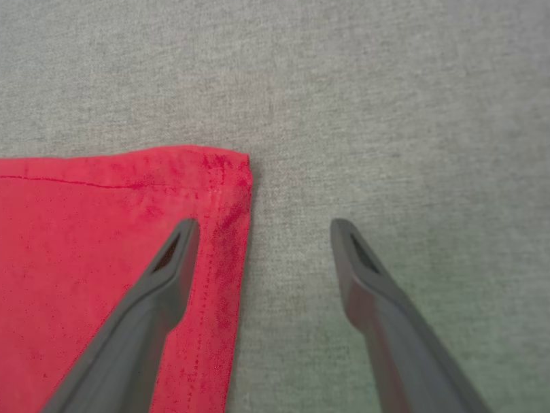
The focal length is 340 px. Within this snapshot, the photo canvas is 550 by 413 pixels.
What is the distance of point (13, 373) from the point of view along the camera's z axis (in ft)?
0.43

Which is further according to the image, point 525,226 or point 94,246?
point 94,246

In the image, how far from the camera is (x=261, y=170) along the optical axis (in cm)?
13.2

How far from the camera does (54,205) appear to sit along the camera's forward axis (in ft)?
0.47

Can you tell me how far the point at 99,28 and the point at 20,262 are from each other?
0.416 feet

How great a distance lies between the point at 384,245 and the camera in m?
0.12

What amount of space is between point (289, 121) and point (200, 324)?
86 mm

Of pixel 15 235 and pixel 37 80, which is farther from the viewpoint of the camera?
pixel 37 80

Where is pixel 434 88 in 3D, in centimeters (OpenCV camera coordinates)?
(6.0, -4.5, 12.7)

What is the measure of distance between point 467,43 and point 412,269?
0.09m

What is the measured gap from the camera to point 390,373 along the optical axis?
2.57 inches

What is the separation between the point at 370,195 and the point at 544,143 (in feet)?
0.20

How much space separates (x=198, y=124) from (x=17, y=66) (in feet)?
0.42

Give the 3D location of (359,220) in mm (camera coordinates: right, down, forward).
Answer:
(30, 5, 120)

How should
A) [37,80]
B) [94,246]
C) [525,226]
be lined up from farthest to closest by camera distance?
1. [37,80]
2. [94,246]
3. [525,226]

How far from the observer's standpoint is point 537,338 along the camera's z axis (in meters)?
0.10

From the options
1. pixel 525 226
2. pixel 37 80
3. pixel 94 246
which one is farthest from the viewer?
pixel 37 80

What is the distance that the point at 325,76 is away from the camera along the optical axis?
0.14m

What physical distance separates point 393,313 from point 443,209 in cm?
5.9

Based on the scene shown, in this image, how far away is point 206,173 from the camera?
13.4 cm

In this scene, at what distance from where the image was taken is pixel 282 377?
11.4 cm

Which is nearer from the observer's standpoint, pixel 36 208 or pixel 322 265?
pixel 322 265

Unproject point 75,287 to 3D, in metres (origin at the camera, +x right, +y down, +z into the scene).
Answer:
(-0.083, 0.034, 0.133)
